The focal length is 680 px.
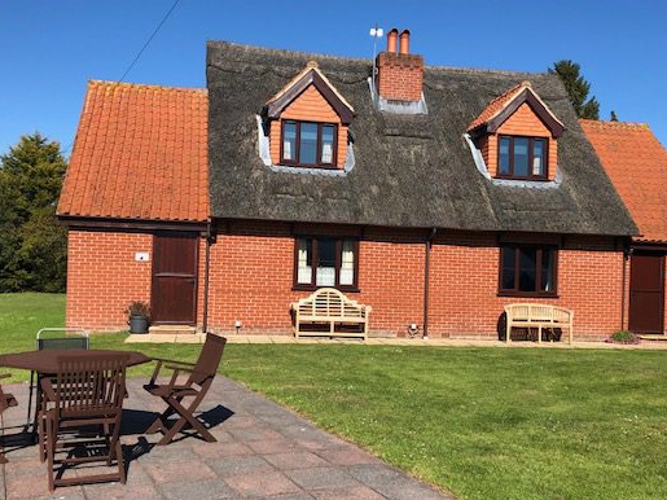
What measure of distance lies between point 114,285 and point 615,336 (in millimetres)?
13009

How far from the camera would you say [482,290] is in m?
18.0

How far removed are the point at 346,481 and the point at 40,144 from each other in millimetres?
47046

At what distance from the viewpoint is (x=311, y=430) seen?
7.14 metres

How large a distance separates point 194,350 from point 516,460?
8557 millimetres

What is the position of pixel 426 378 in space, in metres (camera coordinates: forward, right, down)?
(10.93, 1.50, 2.07)

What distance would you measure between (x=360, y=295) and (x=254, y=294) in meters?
2.69

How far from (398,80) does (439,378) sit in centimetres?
1179

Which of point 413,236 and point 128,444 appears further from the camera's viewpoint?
point 413,236

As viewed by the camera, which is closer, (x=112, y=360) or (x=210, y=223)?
(x=112, y=360)

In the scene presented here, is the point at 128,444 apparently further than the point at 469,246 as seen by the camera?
No

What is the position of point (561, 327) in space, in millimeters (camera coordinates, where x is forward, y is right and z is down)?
(17507, 5855, 1981)

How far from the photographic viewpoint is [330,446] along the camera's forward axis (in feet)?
21.3

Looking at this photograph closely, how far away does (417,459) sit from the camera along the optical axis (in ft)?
19.6

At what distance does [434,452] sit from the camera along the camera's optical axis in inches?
244

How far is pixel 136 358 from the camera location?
5.99m

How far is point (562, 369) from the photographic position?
12.5 m

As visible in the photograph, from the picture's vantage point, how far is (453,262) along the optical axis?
17.8 metres

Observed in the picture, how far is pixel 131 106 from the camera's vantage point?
19.2 m

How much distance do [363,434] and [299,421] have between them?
3.15 feet

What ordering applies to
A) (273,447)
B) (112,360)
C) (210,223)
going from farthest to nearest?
(210,223) > (273,447) > (112,360)

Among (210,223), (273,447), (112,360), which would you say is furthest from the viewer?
(210,223)

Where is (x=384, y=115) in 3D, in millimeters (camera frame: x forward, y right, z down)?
(19834, 1461, -3877)
